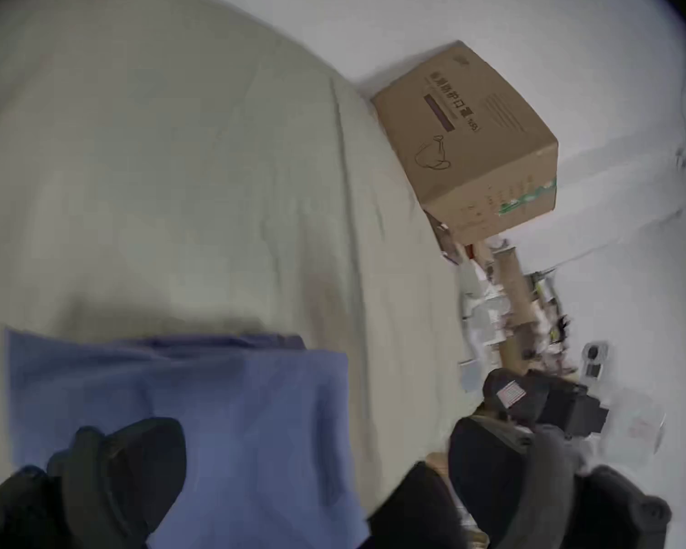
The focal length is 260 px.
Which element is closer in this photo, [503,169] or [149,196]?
[149,196]

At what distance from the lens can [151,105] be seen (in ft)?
0.619

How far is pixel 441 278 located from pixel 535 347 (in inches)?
51.42

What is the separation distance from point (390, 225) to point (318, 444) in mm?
415

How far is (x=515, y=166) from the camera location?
2.065 ft

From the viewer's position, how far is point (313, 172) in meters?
0.366

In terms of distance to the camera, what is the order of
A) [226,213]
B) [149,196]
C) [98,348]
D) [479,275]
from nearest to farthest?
[98,348], [149,196], [226,213], [479,275]

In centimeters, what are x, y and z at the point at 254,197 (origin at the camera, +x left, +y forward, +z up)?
(9.2, 25.9, 8.4)

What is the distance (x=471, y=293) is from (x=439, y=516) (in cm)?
68.1

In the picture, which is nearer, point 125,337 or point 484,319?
point 125,337

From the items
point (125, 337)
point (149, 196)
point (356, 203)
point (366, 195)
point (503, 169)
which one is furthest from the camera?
point (503, 169)

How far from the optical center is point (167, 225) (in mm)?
175

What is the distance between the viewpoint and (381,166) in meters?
0.630

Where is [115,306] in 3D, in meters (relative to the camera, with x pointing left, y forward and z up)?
(0.150, 0.126, -0.017)

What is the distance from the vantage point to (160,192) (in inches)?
6.99

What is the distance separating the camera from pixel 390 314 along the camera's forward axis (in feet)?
1.249

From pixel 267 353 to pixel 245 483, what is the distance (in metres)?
0.102

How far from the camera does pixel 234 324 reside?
192 millimetres

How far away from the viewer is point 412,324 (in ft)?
1.400

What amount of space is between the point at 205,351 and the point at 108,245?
0.107 metres

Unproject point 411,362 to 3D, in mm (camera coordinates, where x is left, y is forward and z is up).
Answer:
(-109, 380, -134)

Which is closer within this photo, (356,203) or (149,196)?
(149,196)

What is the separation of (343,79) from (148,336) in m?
1.033
